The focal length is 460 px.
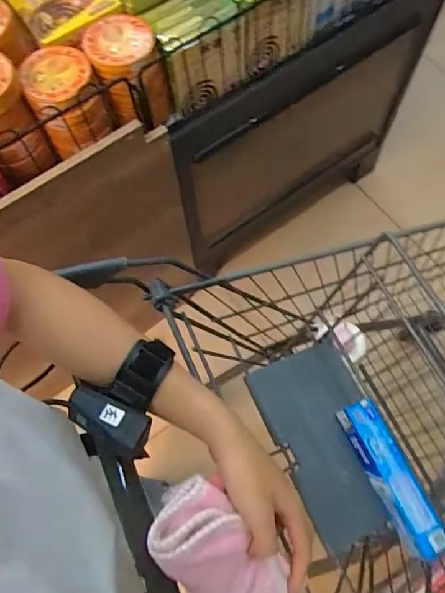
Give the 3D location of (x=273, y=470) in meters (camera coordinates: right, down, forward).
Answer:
(0.042, 0.145, 0.381)

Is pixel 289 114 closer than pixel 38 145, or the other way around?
pixel 38 145

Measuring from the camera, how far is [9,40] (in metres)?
0.745

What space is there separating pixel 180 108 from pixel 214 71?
0.284ft

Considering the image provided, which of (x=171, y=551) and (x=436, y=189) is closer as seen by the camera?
(x=171, y=551)

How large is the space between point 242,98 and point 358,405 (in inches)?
23.77

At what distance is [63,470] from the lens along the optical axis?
0.349 metres

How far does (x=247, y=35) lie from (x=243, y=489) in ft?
2.319

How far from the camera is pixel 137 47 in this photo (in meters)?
0.700

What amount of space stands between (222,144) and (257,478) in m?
0.746

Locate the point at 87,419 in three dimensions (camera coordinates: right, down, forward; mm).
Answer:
(-109, 100, 370)

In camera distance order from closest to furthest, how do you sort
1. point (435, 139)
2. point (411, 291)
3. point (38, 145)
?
point (38, 145), point (411, 291), point (435, 139)

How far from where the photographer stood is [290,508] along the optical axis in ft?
1.253

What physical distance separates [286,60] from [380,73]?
0.293 metres

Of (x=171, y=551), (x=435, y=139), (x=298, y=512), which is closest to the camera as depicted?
(x=171, y=551)

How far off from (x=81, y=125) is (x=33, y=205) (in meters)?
0.145

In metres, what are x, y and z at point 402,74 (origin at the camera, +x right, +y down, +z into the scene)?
(0.445, -0.549, 1.129)

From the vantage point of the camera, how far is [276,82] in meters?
0.938

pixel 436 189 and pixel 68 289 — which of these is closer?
pixel 68 289

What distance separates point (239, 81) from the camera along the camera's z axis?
0.852m

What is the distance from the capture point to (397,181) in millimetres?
1867

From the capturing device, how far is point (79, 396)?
37.8cm

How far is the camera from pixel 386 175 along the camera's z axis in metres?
1.868
